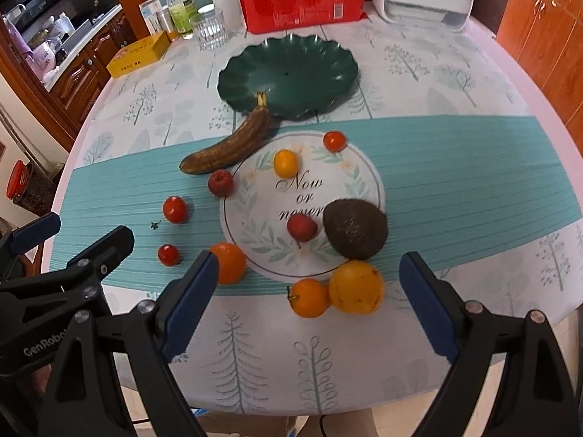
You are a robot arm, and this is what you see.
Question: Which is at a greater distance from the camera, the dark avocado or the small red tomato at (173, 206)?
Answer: The small red tomato.

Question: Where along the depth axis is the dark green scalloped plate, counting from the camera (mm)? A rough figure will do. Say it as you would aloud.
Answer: Four hundred twelve millimetres.

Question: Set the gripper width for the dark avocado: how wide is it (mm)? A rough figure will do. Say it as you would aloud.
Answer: Sixty-two millimetres.

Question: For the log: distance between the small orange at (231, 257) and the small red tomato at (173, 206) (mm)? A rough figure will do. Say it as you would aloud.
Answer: One hundred ten millimetres.

